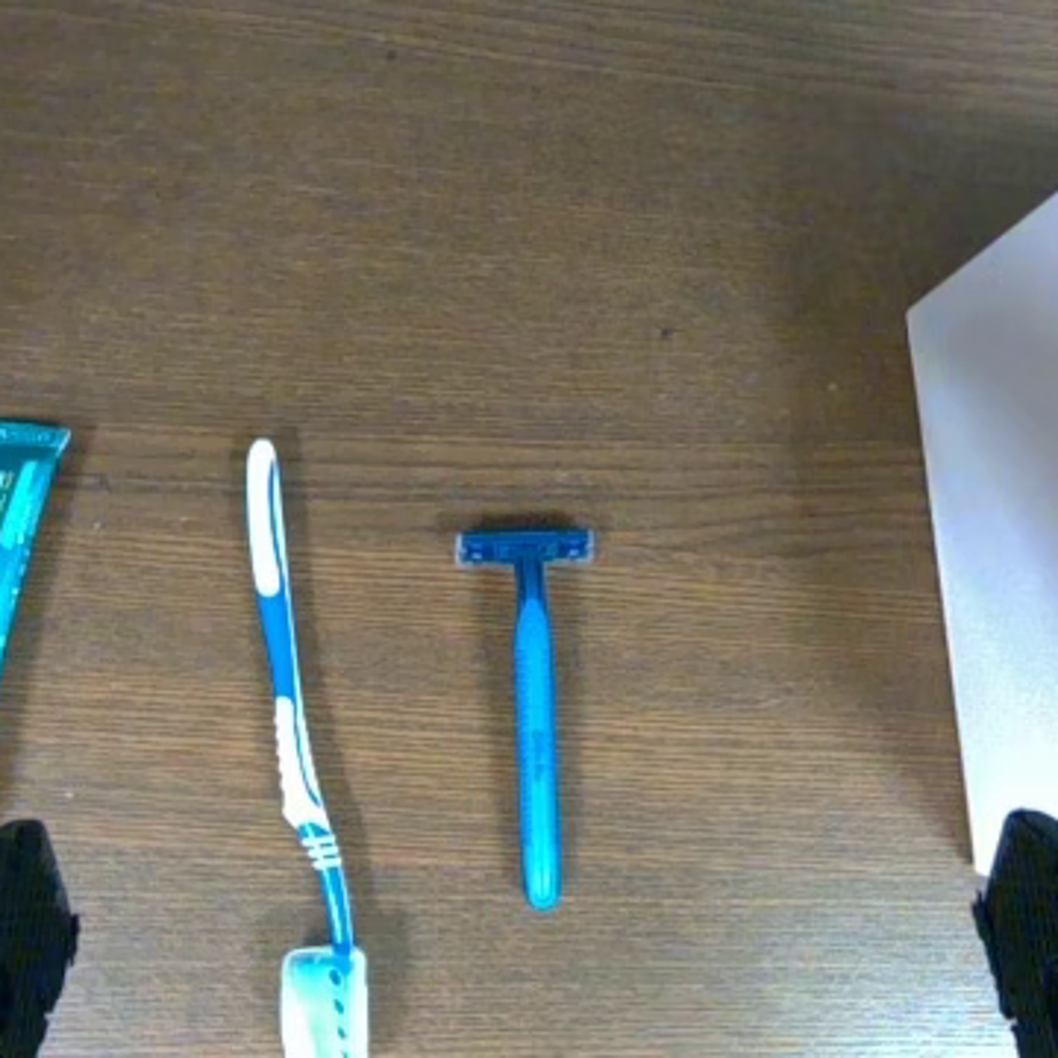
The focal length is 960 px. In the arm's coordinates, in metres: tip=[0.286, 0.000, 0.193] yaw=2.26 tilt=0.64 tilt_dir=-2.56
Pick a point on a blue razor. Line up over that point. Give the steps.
Blue razor: pixel (521, 548)
Going straight down, the gripper lands at: (475, 761)
Error right in the picture ≈ 0.013 m
Error up in the picture ≈ 0.066 m
Picture right, in the arm's axes = (cos(yaw), sin(yaw)) = (cos(2.26), sin(2.26)) = (-0.636, 0.772)
Picture up, in the arm's axes = (-sin(yaw), cos(yaw)) = (-0.772, -0.636)
Move = error right · picture right + error up · picture up = 0.013 · (-0.636, 0.772) + 0.066 · (-0.772, -0.636) = (-0.059, -0.032) m
Target = tip + move = (0.286, 0.000) + (-0.059, -0.032) = (0.227, -0.032) m
Length of the move = √((-0.059)² + (-0.032)²) = 0.067 m
Lined up before moving (within 0.02 m)? 0.067 ≥ 0.02, so no
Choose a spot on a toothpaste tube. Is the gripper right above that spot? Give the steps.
Toothpaste tube: pixel (7, 451)
Going straight down, the gripper lands at: (475, 761)
Error right in the picture ≈ -0.144 m
Error up in the picture ≈ 0.091 m
Picture right, in the arm's axes = (cos(yaw), sin(yaw)) = (cos(2.26), sin(2.26)) = (-0.636, 0.772)
Picture up, in the arm's axes = (-sin(yaw), cos(yaw)) = (-0.772, -0.636)
Move = error right · picture right + error up · picture up = -0.144 · (-0.636, 0.772) + 0.091 · (-0.772, -0.636) = (0.021, -0.169) m
Target = tip + move = (0.286, 0.000) + (0.021, -0.169) = (0.307, -0.169) m
Length of the move = √(0.021² + (-0.169)²) = 0.170 m
Lined up (within 0.02 m)? 0.170 ≥ 0.02, so no
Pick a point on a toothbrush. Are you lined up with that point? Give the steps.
Toothbrush: pixel (327, 971)
Going straight down, the gripper lands at: (475, 761)
Error right in the picture ≈ -0.041 m
Error up in the picture ≈ -0.058 m
Picture right, in the arm's axes = (cos(yaw), sin(yaw)) = (cos(2.26), sin(2.26)) = (-0.636, 0.772)
Picture up, in the arm's axes = (-sin(yaw), cos(yaw)) = (-0.772, -0.636)
Move = error right · picture right + error up · picture up = -0.041 · (-0.636, 0.772) + (-0.058) · (-0.772, -0.636) = (0.071, 0.005) m
Target = tip + move = (0.286, 0.000) + (0.071, 0.005) = (0.357, 0.005) m
Length of the move = √(0.071² + 0.005²) = 0.071 m
Lined up (within 0.02 m)? 0.071 ≥ 0.02, so no
